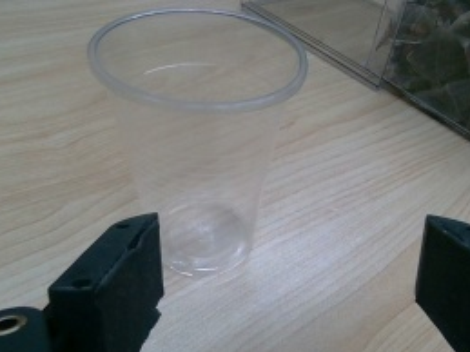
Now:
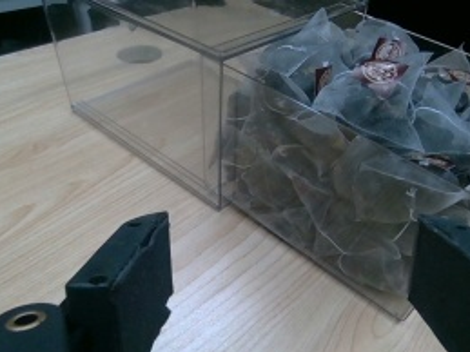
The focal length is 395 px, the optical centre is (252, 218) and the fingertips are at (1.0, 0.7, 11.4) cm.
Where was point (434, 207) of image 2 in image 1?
out of view
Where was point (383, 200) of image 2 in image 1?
out of view
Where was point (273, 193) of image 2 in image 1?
[440, 67]
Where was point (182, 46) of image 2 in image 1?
out of view
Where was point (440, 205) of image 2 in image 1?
out of view
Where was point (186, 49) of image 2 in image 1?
out of view
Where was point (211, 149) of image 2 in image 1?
[383, 31]
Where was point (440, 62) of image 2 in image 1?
out of view
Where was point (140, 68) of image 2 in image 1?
out of view
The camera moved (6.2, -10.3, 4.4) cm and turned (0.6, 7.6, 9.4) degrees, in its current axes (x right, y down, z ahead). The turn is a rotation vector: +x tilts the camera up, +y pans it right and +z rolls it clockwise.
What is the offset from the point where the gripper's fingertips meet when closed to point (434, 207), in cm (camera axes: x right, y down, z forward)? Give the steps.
Match in image 1: out of view, so can't triangulate
Depth ≈ 17.4 cm
Right of the camera = (x − centre x) × depth / focal length = (434 − 252) × 17.4 / 395 = 8.0 cm
Down from the camera = (y − centre y) × depth / focal length = (207 − 218) × 17.4 / 395 = -0.5 cm
From the fingertips = (right, down, depth) − fingertips = (8.0, -0.5, 17.4) − (1.0, 0.7, 11.4) = (7.0, -1.2, 6.0) cm
Would the fingertips close on that exact spot? no
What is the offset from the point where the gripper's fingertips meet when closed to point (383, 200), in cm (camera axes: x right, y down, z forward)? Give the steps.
Match in image 1: out of view, so can't triangulate
Depth ≈ 18.8 cm
Right of the camera = (x − centre x) × depth / focal length = (383 − 252) × 18.8 / 395 = 6.2 cm
Down from the camera = (y − centre y) × depth / focal length = (200 − 218) × 18.8 / 395 = -0.9 cm
From the fingertips = (right, down, depth) − fingertips = (6.2, -0.9, 18.8) − (1.0, 0.7, 11.4) = (5.2, -1.6, 7.4) cm
Would the fingertips close on that exact spot? no
